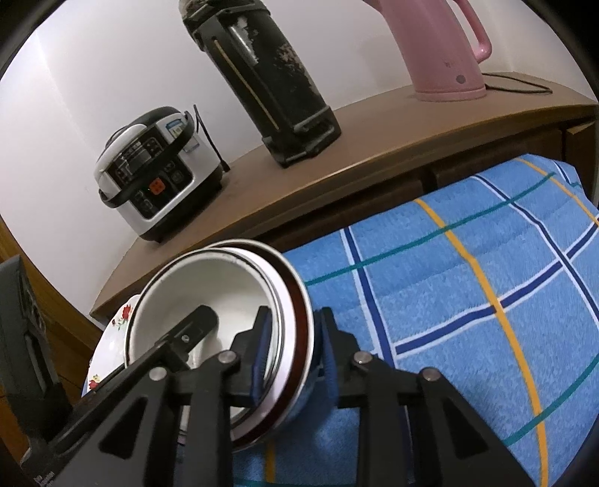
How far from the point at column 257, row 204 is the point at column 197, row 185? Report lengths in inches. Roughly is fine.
Roughly 6 inches.
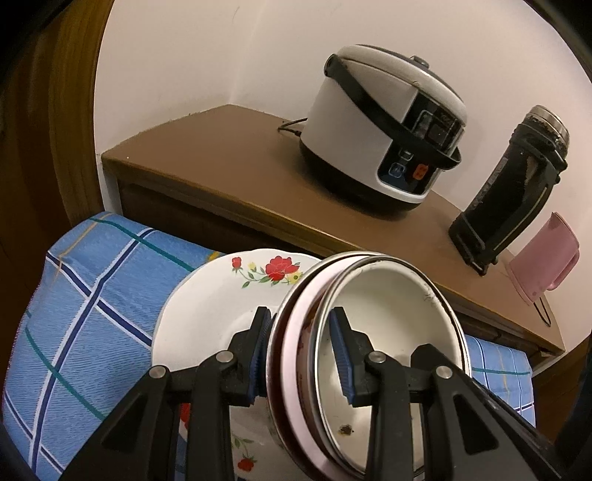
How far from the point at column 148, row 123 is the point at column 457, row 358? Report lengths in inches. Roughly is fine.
Roughly 18 inches.
